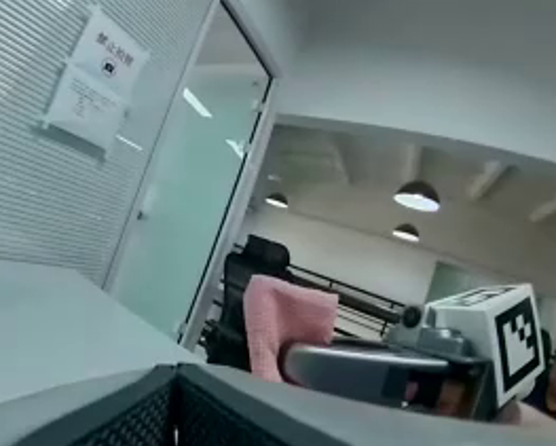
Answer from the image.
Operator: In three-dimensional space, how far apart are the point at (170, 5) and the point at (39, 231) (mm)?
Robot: Just about 1251 millimeters.
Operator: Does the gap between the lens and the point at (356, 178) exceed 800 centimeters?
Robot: no
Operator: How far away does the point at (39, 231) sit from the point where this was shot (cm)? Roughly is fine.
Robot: 97 centimeters.
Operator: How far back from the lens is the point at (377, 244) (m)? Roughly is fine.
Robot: Approximately 5.38 meters.
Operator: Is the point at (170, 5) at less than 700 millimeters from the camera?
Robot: no
